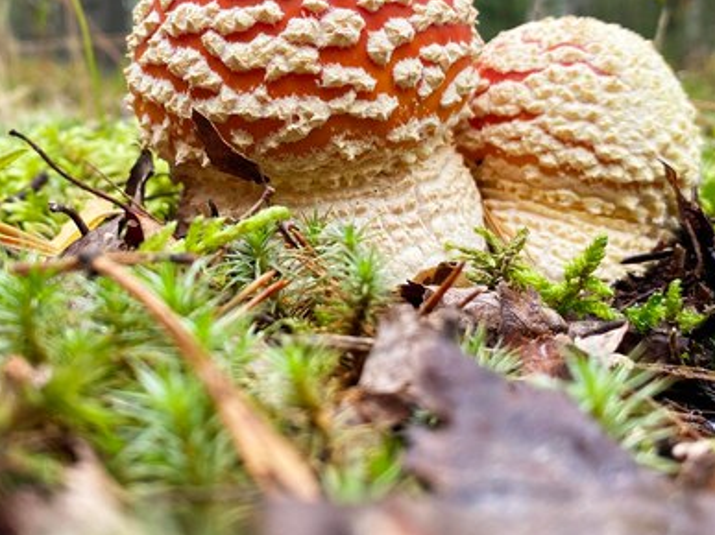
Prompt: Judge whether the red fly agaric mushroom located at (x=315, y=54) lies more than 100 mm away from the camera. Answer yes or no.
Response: yes

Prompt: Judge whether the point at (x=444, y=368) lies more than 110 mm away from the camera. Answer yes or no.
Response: yes

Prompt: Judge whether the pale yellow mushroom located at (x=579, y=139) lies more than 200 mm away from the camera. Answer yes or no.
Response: yes

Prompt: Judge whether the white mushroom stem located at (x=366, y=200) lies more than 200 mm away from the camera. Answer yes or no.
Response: yes

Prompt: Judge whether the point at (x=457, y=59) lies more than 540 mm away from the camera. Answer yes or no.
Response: no

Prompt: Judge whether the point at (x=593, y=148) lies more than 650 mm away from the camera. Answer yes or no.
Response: no

